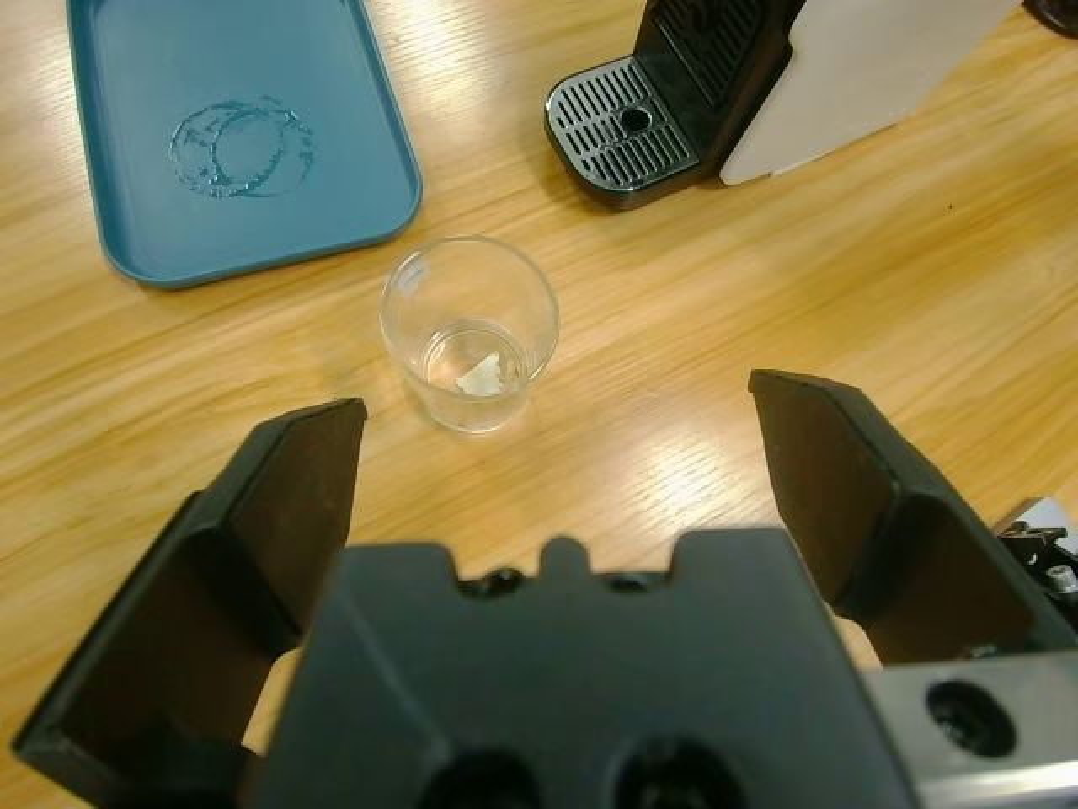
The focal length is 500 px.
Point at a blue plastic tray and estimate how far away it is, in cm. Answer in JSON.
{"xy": [248, 147], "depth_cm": 28.7}
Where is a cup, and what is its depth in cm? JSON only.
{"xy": [469, 310], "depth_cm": 28.9}
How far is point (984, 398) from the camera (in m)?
0.329
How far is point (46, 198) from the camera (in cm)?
26.5
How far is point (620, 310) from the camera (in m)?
0.302
